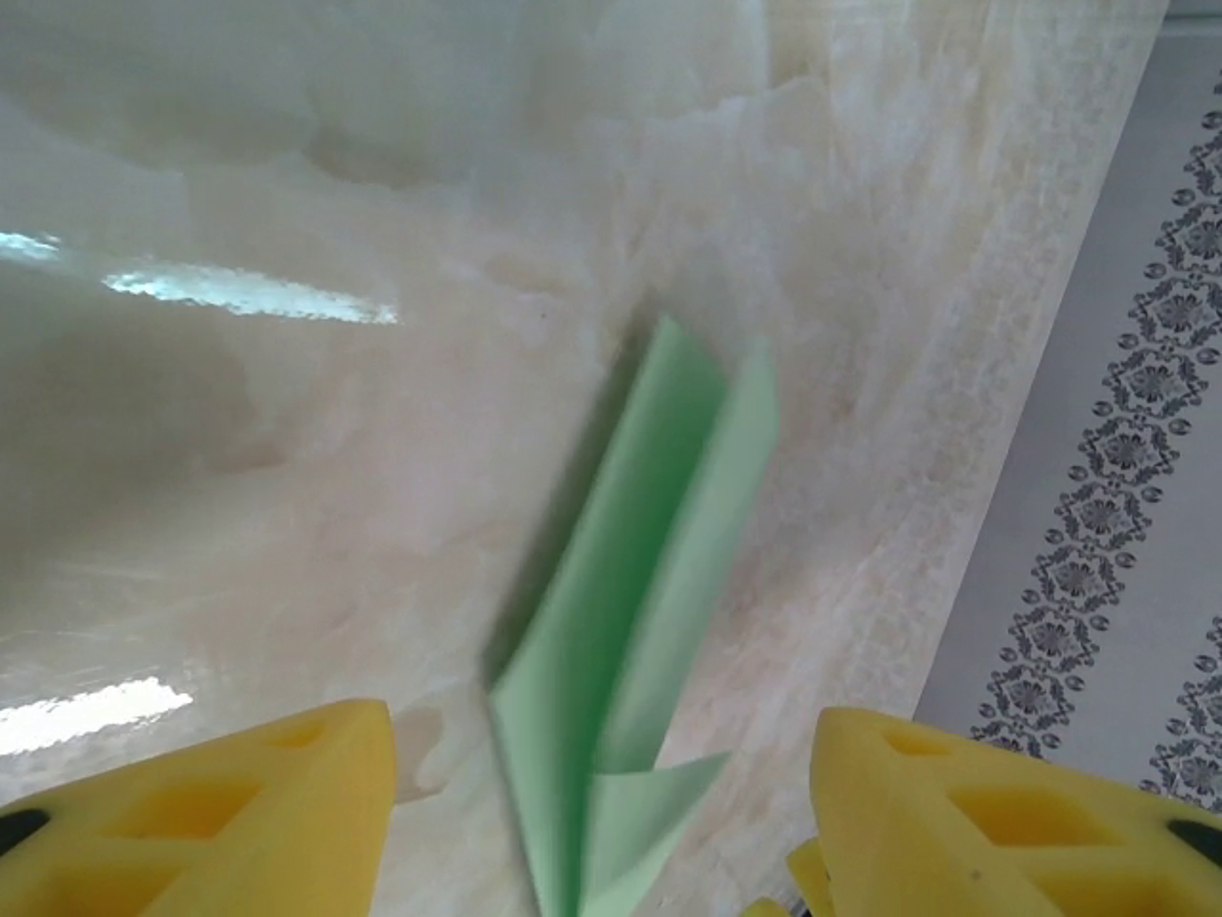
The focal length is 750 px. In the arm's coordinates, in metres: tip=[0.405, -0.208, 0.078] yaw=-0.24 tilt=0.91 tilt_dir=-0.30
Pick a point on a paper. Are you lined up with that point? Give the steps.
Paper: at (587, 688)
Where the gripper would land if it went straight down: (324, 560)
Gap right in the image: about 0.064 m
Gap up in the image: about -0.077 m
Image right, in the arm's axes = (cos(yaw), sin(yaw)) = (cos(-0.24), sin(-0.24)) = (0.971, -0.238)
Image up, in the arm's axes = (-sin(yaw), cos(yaw)) = (0.238, 0.971)
Move = gap right * image right + gap up * image up = 0.064 * (0.971, -0.238) + (-0.077) * (0.238, 0.971) = (0.044, -0.090) m
Goal = tip + move = (0.405, -0.208) + (0.044, -0.090) = (0.449, -0.298) m
Length of the move = sqrt(0.044^2 + (-0.090)^2) = 0.100 m
Lined up (within 0.02 m)? 0.100 >= 0.02, so no
